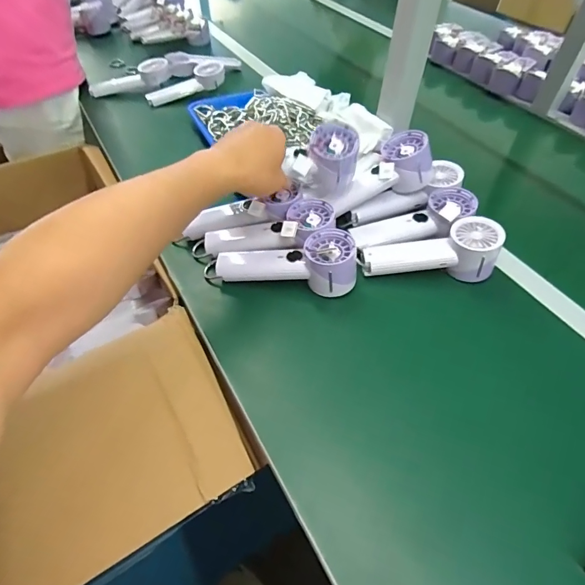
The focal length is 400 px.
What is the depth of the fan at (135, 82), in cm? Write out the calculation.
Opposite edges: (91, 95), (169, 66)
Real size: about 17.8 cm
Apparent size = sqrt((169 - 91)^2 + (95 - 66)^2) = 83 px
Distance = focal length * real size / apparent size = 400 * 17.8 / 83 = 85.8 cm
